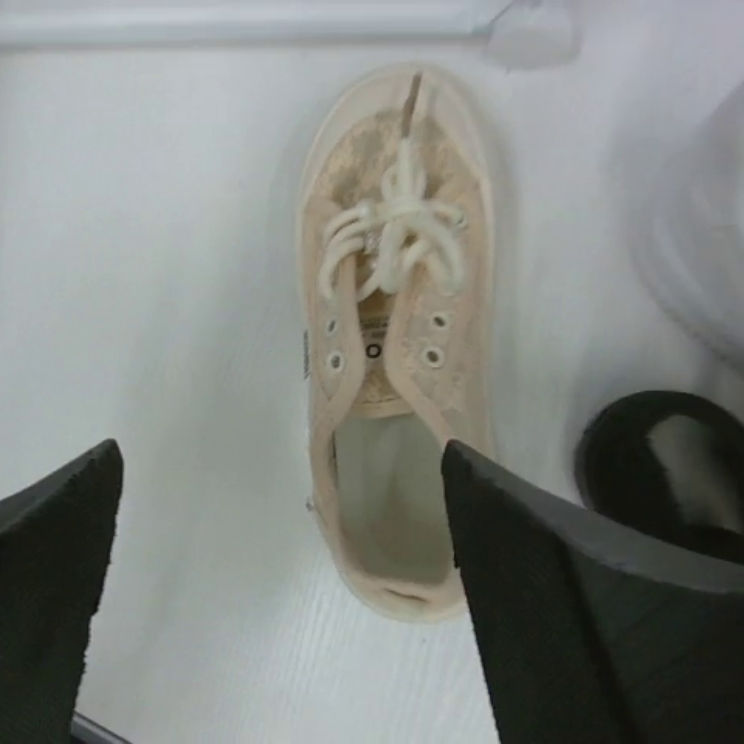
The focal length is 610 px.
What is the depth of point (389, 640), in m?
0.285
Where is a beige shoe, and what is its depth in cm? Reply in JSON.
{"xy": [396, 334], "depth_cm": 22.1}
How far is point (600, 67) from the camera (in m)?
0.281
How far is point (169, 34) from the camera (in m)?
0.361
